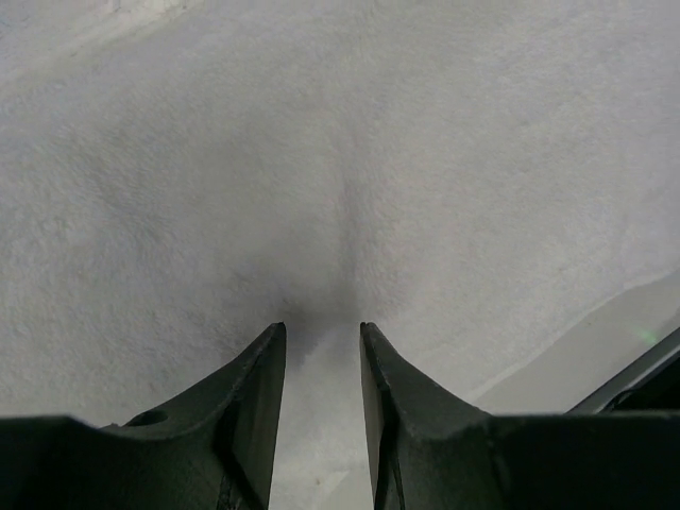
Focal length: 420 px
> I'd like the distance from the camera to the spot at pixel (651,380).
Roughly 28cm
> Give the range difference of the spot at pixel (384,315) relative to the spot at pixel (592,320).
Roughly -6cm
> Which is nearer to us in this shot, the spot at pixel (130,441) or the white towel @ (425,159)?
The spot at pixel (130,441)
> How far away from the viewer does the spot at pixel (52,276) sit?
Roughly 13cm
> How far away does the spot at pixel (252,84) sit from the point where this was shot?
Roughly 13cm
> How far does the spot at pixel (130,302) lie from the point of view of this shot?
Roughly 14cm
